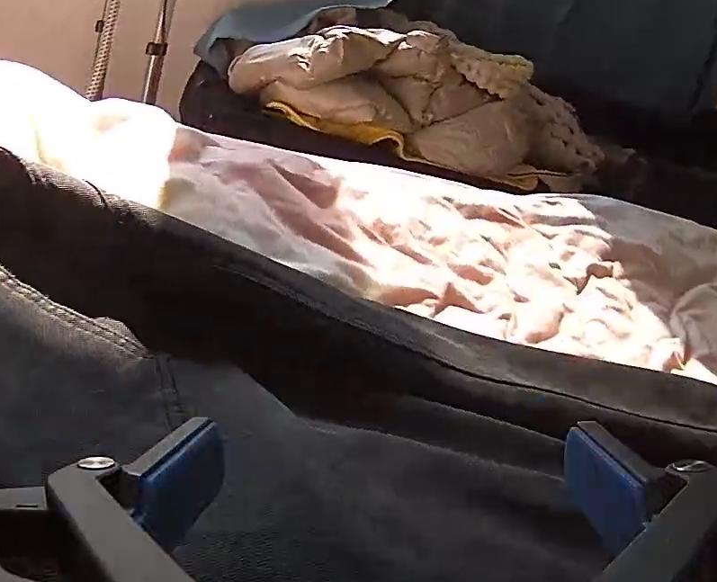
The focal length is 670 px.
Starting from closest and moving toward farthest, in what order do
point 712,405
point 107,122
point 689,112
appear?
point 712,405 → point 107,122 → point 689,112

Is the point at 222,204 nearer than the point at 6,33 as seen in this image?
Yes

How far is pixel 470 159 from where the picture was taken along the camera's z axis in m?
1.290

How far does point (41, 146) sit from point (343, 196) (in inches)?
10.64

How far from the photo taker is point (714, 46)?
183.7 cm

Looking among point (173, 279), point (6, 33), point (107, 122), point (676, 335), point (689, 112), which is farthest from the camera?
point (689, 112)

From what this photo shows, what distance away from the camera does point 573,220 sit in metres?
0.739

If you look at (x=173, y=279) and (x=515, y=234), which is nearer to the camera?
(x=173, y=279)

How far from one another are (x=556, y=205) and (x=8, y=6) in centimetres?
147.5

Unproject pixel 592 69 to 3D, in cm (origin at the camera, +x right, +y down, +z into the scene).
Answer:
(68.2, -64.8, 181.9)

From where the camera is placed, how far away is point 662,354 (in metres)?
0.564

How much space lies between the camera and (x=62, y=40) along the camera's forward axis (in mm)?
1528

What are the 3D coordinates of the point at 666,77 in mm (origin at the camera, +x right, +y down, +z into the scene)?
(959, -666, 1880)

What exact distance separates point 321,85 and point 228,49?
0.934 feet

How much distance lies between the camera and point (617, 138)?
183.4cm

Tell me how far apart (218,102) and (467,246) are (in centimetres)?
84.6

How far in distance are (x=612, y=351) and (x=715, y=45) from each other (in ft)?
5.891

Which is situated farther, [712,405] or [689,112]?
[689,112]

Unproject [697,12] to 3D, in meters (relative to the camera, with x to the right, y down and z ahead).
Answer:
(1.043, -0.861, 1.766)

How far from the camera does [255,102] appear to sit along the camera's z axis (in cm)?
128.1

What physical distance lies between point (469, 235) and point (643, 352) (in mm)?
196

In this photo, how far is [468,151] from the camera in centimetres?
128.9

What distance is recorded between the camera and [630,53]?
1.812m
